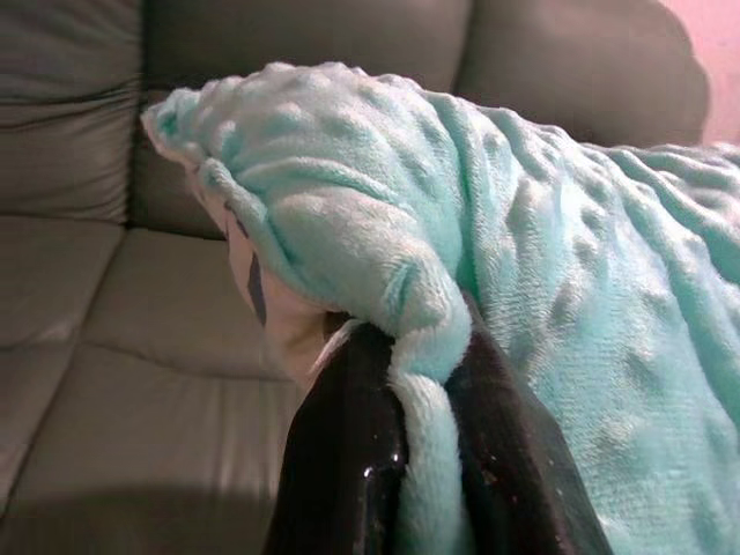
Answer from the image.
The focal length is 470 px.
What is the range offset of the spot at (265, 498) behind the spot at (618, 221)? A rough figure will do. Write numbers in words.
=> Thirteen inches
